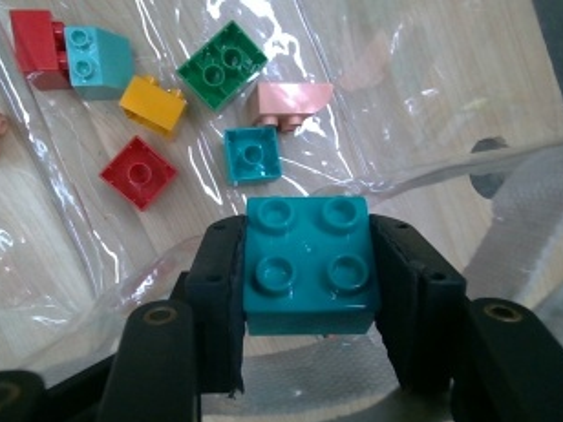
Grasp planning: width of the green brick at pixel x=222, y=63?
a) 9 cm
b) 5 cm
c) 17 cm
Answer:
b
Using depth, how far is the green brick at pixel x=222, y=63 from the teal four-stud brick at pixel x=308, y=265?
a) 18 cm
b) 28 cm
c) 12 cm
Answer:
a
